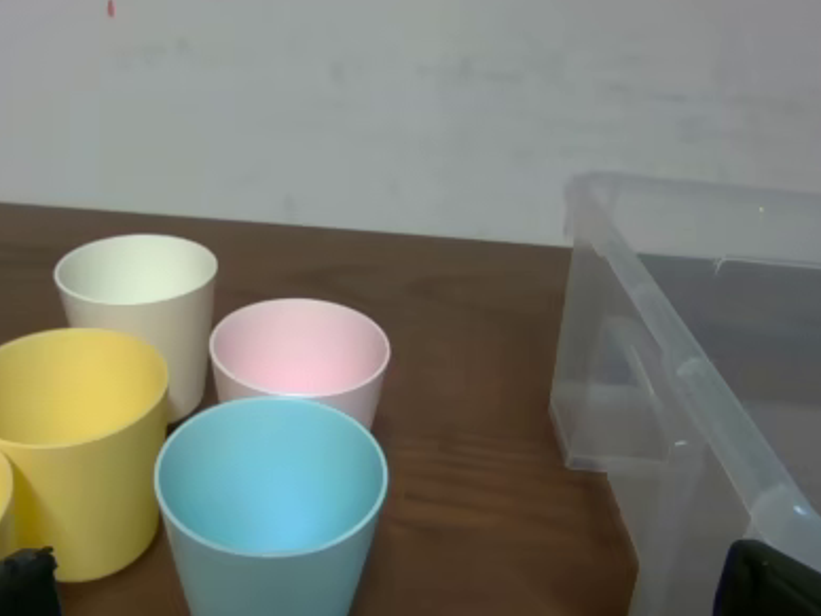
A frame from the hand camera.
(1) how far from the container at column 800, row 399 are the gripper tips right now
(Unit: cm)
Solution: approx 41.6 cm
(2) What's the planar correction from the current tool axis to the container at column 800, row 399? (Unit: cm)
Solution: Move 26.1 cm to the right and 14.5 cm down.
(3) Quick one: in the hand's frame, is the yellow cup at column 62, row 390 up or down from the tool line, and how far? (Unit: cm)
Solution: It's 8.7 cm down.
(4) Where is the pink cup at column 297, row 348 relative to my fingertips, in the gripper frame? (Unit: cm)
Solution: In the end effector's own frame, reaching the pink cup at column 297, row 348 takes a move of 4.2 cm to the left, 9.4 cm down and 25.7 cm forward.
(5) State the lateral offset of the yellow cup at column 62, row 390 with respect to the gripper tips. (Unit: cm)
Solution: Probably 14.3 cm to the left.
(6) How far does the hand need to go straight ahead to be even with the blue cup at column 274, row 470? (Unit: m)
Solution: Around 0.155 m to go.
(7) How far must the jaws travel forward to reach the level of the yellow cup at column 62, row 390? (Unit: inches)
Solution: The yellow cup at column 62, row 390: 7.8 in.
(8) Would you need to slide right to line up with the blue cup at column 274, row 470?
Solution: no
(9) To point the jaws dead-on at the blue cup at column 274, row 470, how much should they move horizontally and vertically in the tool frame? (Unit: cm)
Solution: The sideways and vertical offset from the gripper's axis to the blue cup at column 274, row 470 is 4.1 cm to the left and 9.8 cm down.
